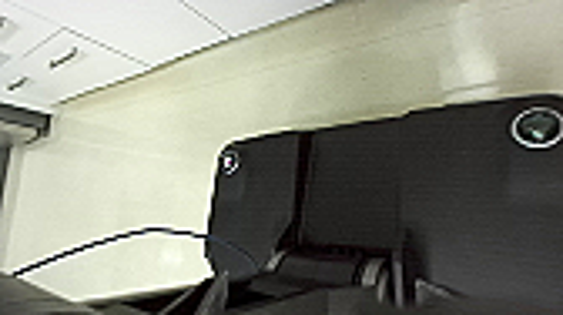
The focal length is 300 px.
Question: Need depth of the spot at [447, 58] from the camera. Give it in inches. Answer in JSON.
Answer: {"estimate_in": 29.0}

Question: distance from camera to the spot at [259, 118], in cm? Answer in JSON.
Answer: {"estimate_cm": 102.6}

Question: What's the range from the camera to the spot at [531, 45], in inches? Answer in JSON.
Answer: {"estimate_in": 25.5}

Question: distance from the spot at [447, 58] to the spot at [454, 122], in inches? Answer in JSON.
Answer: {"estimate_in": 14.8}

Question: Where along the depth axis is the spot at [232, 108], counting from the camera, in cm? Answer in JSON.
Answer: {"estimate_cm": 111.2}

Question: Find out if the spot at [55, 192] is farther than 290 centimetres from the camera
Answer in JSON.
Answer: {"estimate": false}

